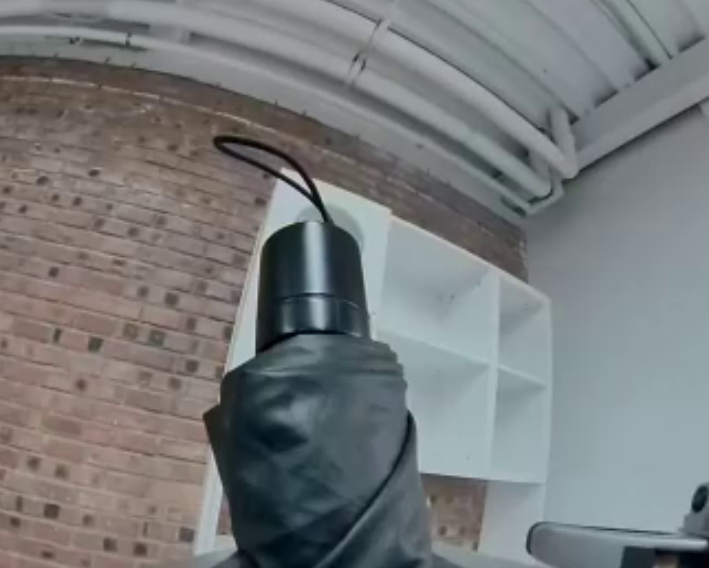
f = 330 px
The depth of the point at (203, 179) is 104.2 cm.
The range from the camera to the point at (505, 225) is 166.3 cm.
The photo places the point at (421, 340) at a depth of 79.9 cm.
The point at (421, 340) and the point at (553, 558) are 66.1 cm apart.
